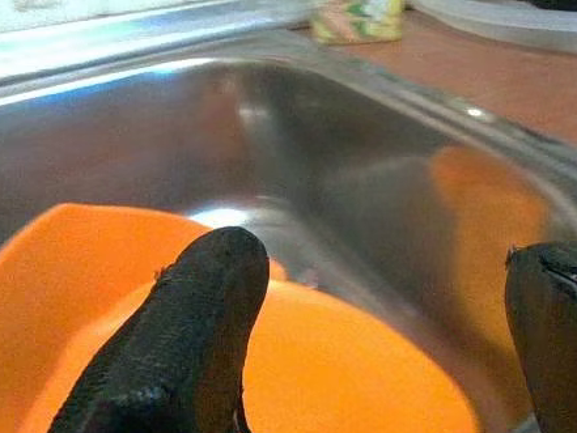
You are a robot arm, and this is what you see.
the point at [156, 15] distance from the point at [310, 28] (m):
0.132
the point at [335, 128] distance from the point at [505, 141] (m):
0.142
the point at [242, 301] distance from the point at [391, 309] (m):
0.278
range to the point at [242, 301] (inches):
3.5
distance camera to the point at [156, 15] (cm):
46.0
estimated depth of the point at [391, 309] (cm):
35.0
